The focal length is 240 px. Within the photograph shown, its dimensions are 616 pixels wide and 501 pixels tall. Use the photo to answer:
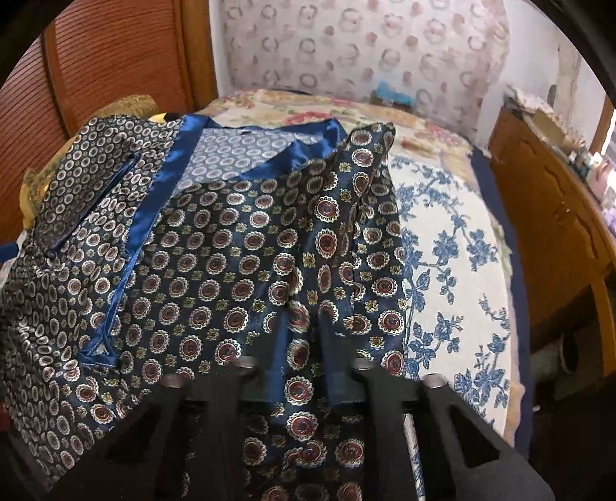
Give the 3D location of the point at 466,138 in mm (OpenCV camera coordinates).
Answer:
(1353, -953, 1422)

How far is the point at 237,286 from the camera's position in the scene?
14.4 cm

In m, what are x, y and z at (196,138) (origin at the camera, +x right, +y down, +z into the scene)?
(-0.136, -0.151, 0.259)

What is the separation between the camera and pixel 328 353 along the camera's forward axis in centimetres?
8.9

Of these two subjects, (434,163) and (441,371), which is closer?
(441,371)

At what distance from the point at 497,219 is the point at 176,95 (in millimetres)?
1529

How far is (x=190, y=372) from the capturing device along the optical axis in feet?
0.36

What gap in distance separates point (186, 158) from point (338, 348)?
25.3 cm

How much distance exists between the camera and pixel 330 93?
1599 mm

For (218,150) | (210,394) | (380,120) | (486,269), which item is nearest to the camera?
(210,394)

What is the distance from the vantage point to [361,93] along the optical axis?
1517 mm

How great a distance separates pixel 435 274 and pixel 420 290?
20 millimetres

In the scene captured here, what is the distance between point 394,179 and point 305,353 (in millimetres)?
192

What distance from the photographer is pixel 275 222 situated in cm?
17.1

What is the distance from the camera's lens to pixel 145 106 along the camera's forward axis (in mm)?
281

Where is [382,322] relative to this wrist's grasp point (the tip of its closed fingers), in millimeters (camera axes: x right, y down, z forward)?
(46, 4, 2)

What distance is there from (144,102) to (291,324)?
1.426 feet

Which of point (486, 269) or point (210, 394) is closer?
point (210, 394)

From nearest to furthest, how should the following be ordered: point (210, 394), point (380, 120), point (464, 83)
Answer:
point (210, 394)
point (380, 120)
point (464, 83)

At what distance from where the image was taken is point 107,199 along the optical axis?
19.7 centimetres

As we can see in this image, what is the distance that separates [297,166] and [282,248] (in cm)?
8.8

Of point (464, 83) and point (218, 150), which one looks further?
point (464, 83)

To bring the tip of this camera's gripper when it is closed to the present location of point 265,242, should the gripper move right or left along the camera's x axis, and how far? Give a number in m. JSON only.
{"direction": "left", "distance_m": 0.026}

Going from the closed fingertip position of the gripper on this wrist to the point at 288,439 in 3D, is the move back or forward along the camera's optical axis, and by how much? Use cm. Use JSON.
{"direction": "back", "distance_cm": 3.7}

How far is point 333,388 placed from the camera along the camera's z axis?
7.0 centimetres

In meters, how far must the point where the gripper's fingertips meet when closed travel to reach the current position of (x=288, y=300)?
0.01

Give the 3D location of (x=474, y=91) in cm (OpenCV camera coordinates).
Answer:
(129.9, -123.6, 109.5)
